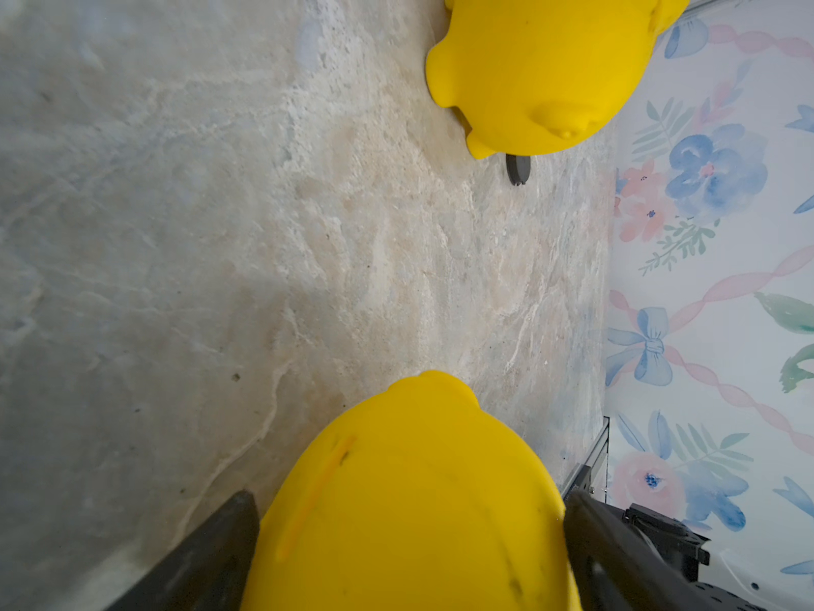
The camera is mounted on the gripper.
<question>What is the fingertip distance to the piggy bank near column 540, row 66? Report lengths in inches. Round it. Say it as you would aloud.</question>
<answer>seven inches</answer>
